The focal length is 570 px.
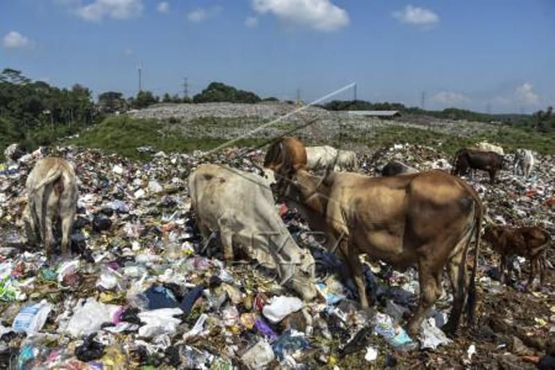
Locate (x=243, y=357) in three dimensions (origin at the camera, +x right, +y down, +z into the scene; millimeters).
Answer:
(-303, 1554, 5102)

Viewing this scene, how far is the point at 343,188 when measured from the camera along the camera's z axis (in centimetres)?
638

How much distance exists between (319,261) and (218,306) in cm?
183

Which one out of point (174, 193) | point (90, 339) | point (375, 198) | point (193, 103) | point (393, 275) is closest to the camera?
point (90, 339)

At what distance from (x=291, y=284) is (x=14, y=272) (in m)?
3.32

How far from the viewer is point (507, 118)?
66750 mm

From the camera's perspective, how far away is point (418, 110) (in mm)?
57188

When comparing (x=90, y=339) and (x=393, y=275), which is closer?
(x=90, y=339)

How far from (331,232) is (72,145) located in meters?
22.3

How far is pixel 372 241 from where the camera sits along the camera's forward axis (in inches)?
237

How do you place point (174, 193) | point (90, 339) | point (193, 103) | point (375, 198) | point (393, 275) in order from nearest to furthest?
1. point (90, 339)
2. point (375, 198)
3. point (393, 275)
4. point (174, 193)
5. point (193, 103)

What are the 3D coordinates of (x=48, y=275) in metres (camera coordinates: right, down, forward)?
(-2.61, 1.03, 6.45)

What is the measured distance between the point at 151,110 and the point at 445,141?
20084 millimetres

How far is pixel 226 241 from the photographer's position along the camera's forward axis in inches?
275

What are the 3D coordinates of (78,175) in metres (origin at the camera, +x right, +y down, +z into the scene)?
(-4.47, -0.22, 12.75)

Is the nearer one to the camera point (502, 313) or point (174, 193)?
point (502, 313)

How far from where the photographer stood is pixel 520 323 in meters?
6.54

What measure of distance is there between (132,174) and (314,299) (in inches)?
346

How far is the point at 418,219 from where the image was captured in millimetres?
5570

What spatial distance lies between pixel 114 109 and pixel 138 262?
57.0 metres

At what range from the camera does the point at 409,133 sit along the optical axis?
95.7 feet

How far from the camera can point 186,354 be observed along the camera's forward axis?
4.93 meters
